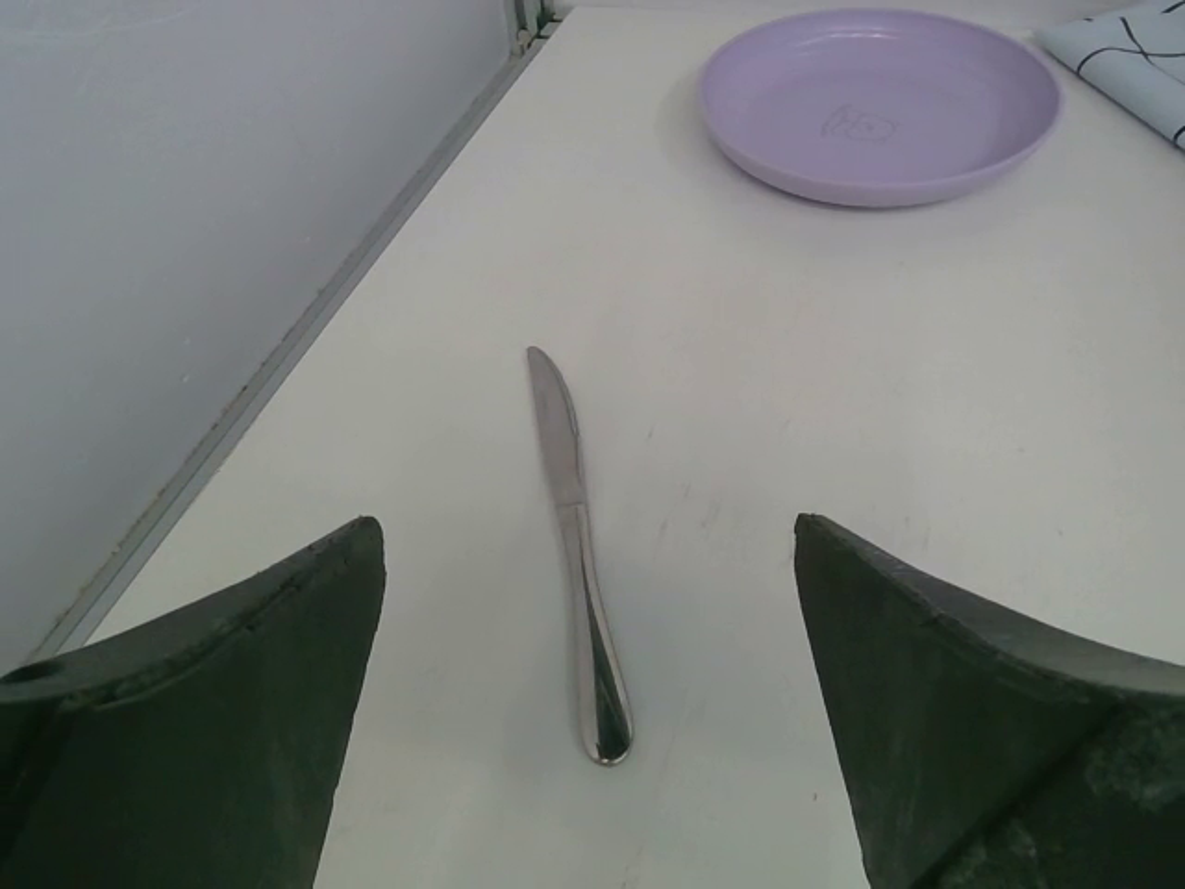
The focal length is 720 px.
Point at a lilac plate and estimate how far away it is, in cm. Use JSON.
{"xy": [858, 106], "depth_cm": 43.6}
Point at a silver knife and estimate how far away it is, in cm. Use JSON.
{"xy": [606, 723], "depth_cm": 23.5}
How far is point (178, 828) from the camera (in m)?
0.08
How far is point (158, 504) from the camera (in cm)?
36.4
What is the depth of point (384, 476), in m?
0.31
